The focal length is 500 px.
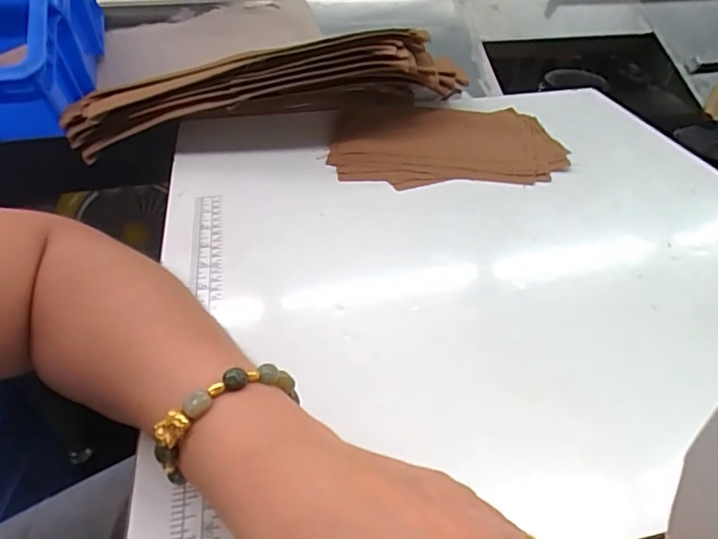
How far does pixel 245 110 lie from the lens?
1.851ft

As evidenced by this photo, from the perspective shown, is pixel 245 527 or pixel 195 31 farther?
pixel 195 31

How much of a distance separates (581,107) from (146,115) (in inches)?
18.80

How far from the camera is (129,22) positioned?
2.598ft

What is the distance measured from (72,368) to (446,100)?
53.3cm

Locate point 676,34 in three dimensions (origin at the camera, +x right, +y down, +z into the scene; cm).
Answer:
(57.0, -42.1, 89.3)

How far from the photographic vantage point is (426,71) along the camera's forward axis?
1.679ft

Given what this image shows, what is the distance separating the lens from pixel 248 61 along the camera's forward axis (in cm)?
50.4

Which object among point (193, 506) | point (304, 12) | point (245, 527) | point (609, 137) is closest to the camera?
point (245, 527)

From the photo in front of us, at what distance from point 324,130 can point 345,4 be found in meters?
0.411

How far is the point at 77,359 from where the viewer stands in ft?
0.825

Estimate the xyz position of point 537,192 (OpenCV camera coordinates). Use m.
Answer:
(0.173, -0.075, 0.483)

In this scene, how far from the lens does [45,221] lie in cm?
29.4

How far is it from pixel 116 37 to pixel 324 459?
2.657ft

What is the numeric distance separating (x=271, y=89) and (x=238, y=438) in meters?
0.410

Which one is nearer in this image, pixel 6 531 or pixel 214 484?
pixel 214 484

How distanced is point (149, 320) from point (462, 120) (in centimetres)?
41.8

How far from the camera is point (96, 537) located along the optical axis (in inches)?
13.89

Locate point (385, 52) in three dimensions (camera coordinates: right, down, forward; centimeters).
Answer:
(2.6, -21.5, 49.4)

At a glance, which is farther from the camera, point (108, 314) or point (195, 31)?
point (195, 31)

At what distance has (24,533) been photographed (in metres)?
0.366

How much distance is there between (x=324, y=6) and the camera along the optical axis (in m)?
0.886

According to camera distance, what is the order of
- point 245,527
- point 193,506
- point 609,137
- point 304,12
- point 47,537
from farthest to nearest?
1. point 304,12
2. point 609,137
3. point 47,537
4. point 193,506
5. point 245,527
